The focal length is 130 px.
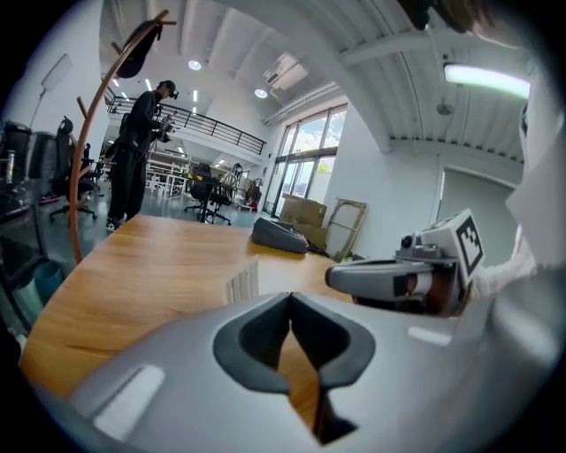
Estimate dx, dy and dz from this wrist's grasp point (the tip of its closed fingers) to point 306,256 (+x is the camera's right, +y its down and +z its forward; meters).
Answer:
(0.108, 0.108, 0.595)

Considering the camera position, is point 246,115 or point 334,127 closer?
point 334,127

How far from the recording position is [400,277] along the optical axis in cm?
8.6

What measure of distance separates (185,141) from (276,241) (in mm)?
6233

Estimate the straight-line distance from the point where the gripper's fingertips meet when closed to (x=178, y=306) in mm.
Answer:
249

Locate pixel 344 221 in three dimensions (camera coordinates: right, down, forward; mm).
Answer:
(1225, -98, 2615)

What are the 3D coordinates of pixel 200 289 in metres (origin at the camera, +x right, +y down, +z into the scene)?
(-0.193, 0.145, 0.257)

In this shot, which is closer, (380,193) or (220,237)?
(220,237)

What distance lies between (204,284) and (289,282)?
248 mm

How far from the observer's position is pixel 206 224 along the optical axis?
2.350 feet

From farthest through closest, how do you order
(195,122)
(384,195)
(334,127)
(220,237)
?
(195,122) > (334,127) > (384,195) > (220,237)

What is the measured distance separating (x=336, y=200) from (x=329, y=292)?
111.31 inches

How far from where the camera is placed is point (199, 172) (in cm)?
247.7

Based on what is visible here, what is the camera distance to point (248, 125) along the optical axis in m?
5.05

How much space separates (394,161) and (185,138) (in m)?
6.66

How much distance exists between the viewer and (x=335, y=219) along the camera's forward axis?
2797 millimetres

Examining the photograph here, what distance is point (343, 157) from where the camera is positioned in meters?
2.85

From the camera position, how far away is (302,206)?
8.431ft

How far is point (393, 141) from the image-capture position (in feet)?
6.25

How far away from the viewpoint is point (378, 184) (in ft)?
7.29

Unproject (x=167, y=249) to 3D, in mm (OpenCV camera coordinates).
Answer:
(-385, 75, 352)

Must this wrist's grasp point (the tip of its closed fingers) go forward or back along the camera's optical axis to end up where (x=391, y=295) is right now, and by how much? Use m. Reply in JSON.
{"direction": "back", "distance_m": 0.022}

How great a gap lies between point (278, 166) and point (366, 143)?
3.60 m

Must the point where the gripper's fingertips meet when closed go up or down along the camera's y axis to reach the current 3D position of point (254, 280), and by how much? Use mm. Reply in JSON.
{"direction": "down", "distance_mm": 35}

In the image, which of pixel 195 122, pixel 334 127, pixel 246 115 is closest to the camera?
pixel 334 127

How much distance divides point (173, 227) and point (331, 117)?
5.08 meters

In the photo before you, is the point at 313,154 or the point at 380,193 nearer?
the point at 380,193
